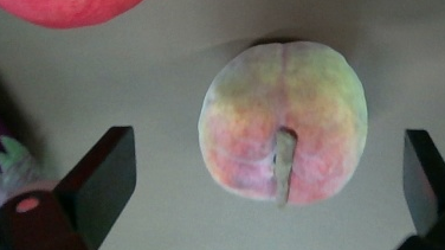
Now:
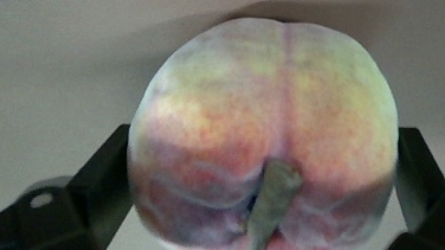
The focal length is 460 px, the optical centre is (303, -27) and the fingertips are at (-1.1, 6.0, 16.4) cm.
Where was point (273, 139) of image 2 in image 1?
[277, 119]
